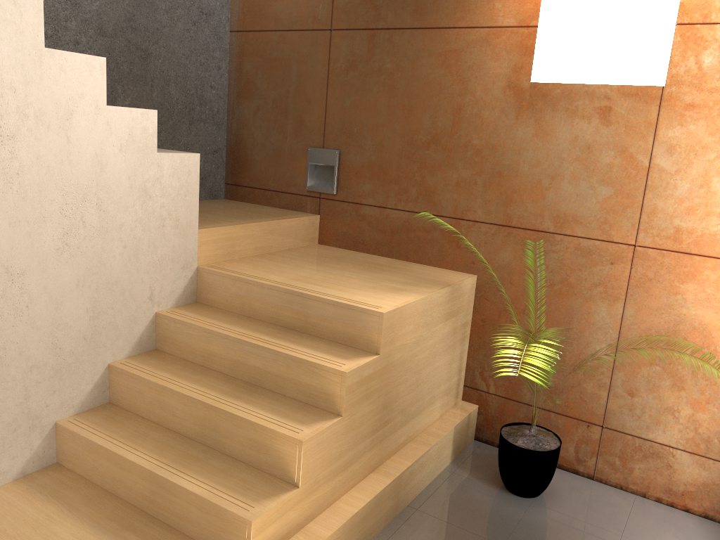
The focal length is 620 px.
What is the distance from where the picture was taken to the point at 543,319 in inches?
117

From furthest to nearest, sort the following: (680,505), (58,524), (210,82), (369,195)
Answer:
1. (210,82)
2. (369,195)
3. (680,505)
4. (58,524)

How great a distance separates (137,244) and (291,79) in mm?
1610

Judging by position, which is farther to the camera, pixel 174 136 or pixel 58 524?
pixel 174 136

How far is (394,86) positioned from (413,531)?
2.26 meters

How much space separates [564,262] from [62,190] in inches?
89.3

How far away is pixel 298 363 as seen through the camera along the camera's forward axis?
2.45m

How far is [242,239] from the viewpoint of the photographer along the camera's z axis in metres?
3.27

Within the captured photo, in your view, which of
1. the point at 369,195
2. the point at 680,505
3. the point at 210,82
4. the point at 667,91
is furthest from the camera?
the point at 210,82

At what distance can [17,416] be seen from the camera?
2377 millimetres

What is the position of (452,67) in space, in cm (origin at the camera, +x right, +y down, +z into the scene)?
(48, -105, 324)

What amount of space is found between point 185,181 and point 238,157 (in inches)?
50.6

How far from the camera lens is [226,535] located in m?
2.06

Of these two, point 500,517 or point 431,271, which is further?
point 431,271

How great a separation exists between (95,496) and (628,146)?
2687 millimetres

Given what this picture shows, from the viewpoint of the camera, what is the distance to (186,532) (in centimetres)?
217

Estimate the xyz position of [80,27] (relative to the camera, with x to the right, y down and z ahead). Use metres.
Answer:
(-1.41, -1.22, 3.14)

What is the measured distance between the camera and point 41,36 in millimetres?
2189

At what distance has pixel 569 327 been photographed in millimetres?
3114

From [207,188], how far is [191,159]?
1.23 meters

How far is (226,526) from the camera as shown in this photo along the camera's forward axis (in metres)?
2.06

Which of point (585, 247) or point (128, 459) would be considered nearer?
point (128, 459)

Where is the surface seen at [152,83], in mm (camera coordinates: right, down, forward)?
(-1187, -1070, 3573)
